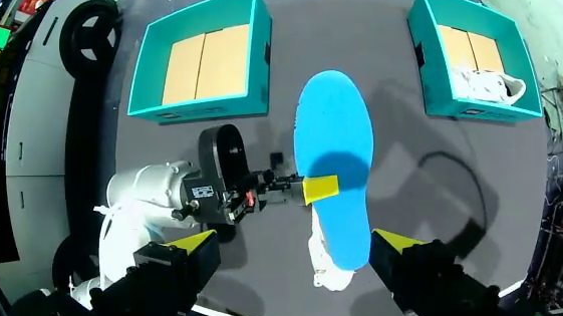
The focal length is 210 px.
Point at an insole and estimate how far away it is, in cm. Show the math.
Pixel: (336, 168)
Opposite edges: (297, 171), (369, 171)
Span in the image = 369 − 297 = 72 px
Physical span ≈ 8.1 cm
Depth = focal length × physical span ÷ span in the image = 210 × 8.1 ÷ 72 = 23.6 cm
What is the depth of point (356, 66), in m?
0.481
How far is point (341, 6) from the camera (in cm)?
48.7
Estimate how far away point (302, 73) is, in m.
0.504
